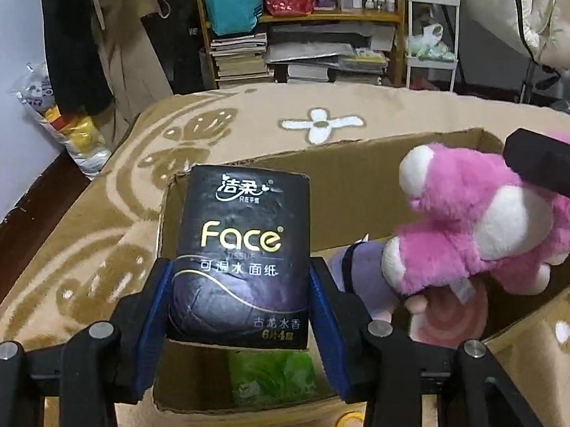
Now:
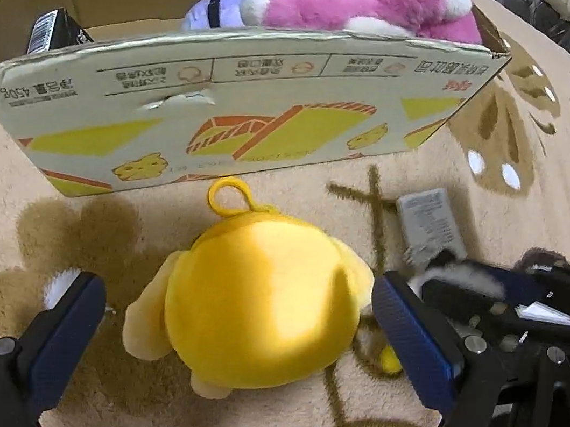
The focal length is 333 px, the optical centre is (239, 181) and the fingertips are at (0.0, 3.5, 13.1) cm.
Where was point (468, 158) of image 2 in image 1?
[555, 332]
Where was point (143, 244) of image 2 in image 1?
out of view
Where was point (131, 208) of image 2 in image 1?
out of view
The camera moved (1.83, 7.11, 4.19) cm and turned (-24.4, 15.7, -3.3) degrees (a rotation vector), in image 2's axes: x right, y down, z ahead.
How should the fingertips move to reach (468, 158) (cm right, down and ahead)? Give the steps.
Same point in image 1: (555, 332)
Lens distortion: too large to triangulate
Depth by eye ≈ 22.7 cm
Right of the camera ≈ 19.0 cm
Down from the camera ≈ -1.9 cm
Offset = (right, down, depth) - fingertips = (19.0, -1.9, 22.7) - (0.0, 3.5, 13.1) = (19.0, -5.4, 9.6) cm
Between the fingers? no
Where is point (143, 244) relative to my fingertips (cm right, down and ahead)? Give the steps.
Same point in image 1: out of view, so can't triangulate
Depth by eye ≈ 16.8 cm
Right of the camera ≈ -5.0 cm
Down from the camera ≈ 3.3 cm
Offset = (right, down, depth) - fingertips = (-5.0, 3.3, 16.8) - (0.0, 3.5, 13.1) = (-5.0, -0.2, 3.7) cm
Between the fingers? no
